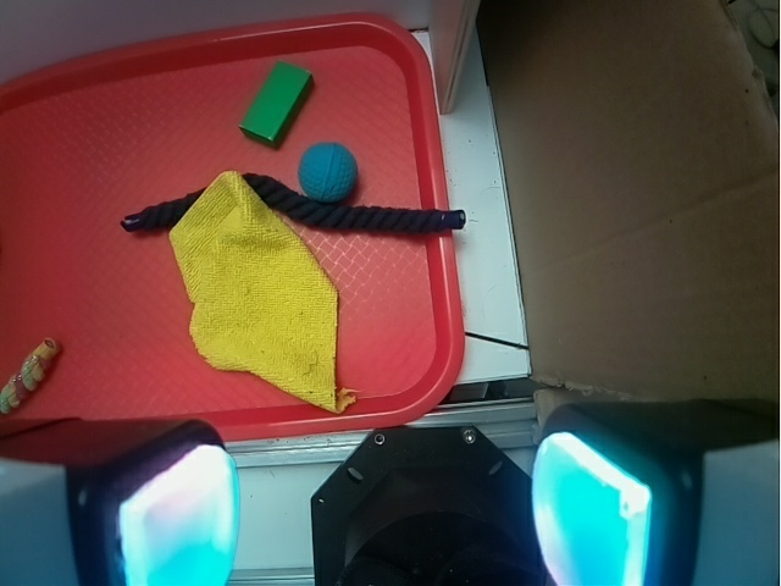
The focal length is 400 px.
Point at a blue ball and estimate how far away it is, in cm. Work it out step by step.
Location: (328, 171)
Edges: (327, 143), (327, 202)
Size in pixels = 202 - 143 = 59 px
Real size ~ 3.9 cm
Distance from the camera = focal length * real size / size in pixels = 400 * 3.9 / 59 = 26.4 cm
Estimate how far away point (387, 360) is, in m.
0.284
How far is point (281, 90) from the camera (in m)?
0.290
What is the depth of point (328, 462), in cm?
27.7
